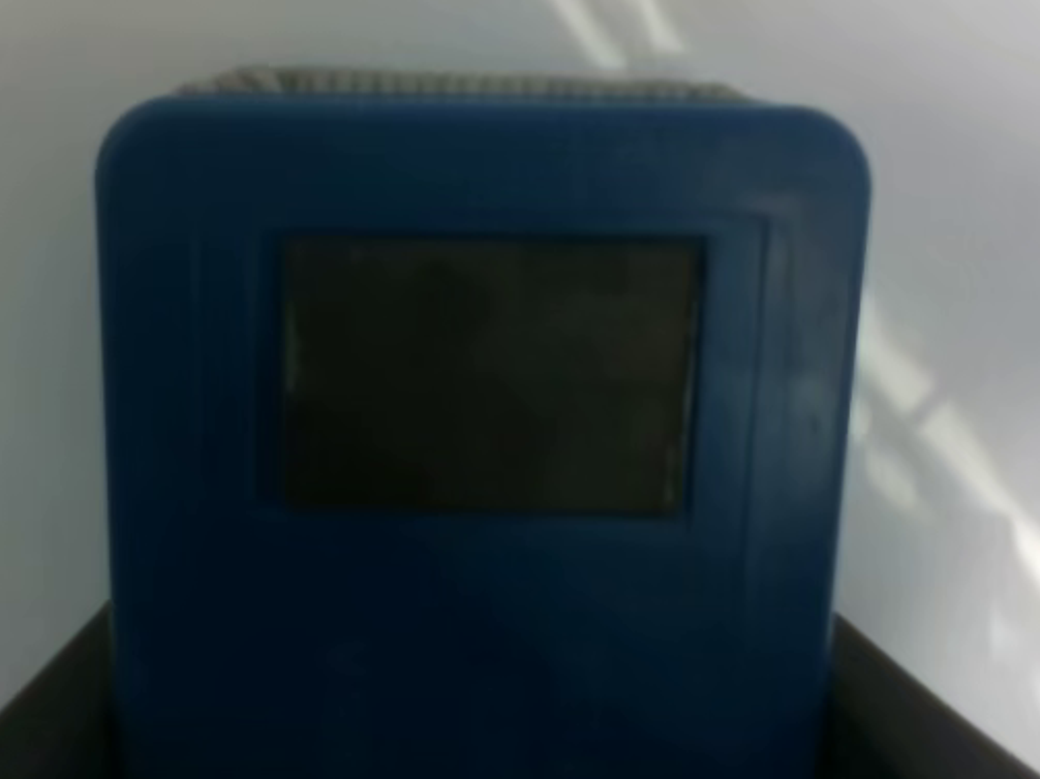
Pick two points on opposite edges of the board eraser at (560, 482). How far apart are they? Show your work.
True size ≈ 5.4 cm
Edges: (110, 482), (840, 482)
Apparent size = 840 - 110 = 730 px
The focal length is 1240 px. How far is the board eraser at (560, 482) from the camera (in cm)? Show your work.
Distance from the camera = focal length · true size / apparent size = 1240 · 5.4 / 730 = 9.2 cm
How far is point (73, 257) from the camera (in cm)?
12.7
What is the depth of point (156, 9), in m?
0.12
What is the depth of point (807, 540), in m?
0.09
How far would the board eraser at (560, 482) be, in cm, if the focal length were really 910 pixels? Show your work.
Distance from the camera = focal length · true size / apparent size = 910 · 5.4 / 730 = 6.7 cm
